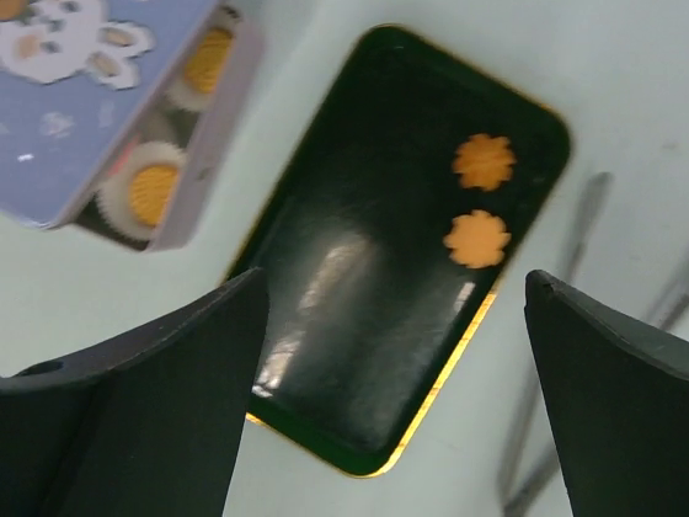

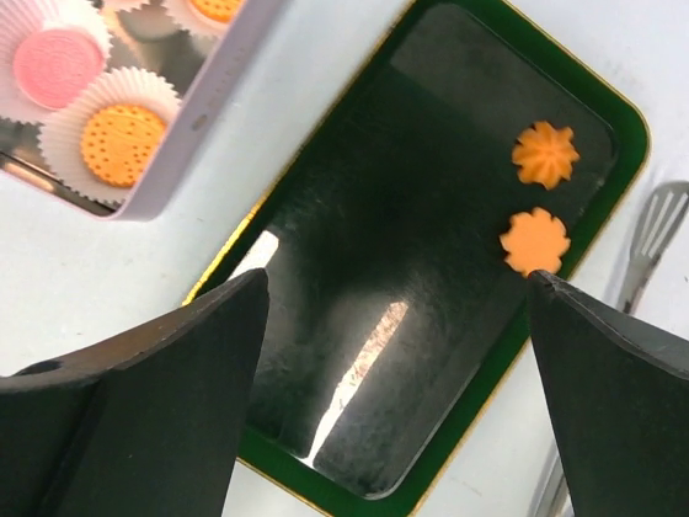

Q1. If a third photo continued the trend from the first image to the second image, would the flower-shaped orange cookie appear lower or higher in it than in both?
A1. higher

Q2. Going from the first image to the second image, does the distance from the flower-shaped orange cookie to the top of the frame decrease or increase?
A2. decrease

